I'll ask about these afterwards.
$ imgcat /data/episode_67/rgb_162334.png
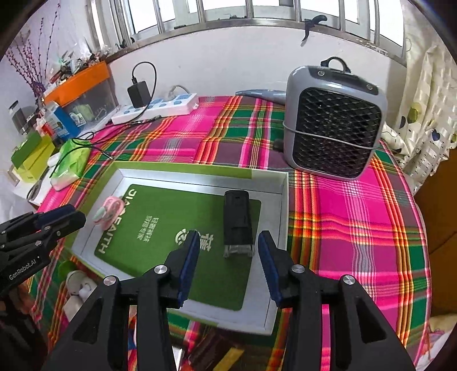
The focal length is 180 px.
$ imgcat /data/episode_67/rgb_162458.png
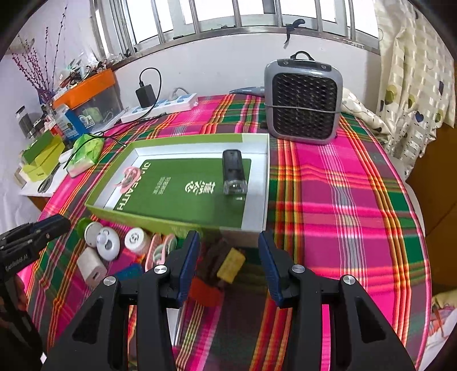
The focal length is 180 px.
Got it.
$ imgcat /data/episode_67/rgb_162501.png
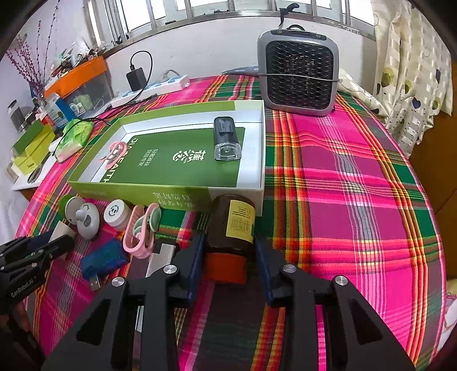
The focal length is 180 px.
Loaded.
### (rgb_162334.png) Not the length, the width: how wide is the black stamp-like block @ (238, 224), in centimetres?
Looks like 2.5 cm.

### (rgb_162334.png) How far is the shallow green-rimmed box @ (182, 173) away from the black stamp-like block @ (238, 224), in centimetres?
~9.6 cm

